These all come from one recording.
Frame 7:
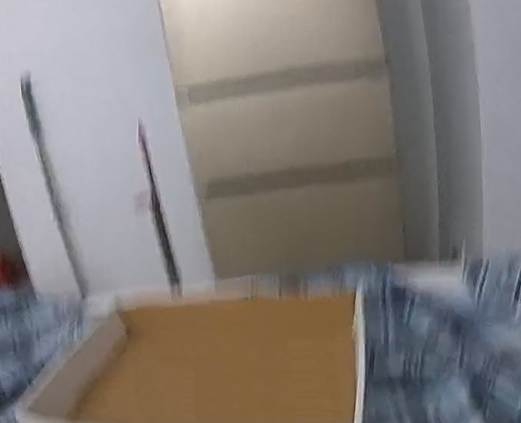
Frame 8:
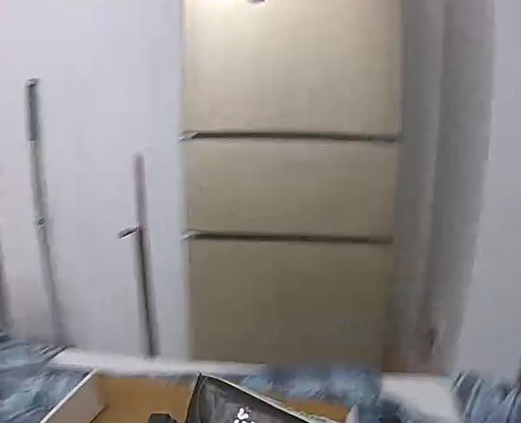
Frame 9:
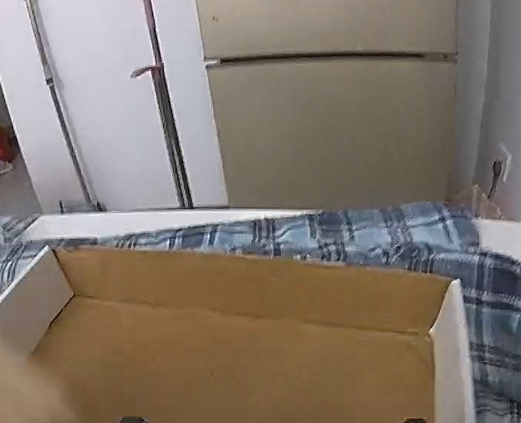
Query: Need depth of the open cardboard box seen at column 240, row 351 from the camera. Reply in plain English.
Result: Somewhere near 24.2 cm.
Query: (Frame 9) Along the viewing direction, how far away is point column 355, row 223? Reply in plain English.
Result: It's about 34.7 cm away.
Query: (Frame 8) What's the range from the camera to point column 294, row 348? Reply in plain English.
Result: I'd say 120.6 cm.
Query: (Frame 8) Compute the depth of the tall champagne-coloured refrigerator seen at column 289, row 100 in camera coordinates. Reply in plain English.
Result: I'd say 108.9 cm.
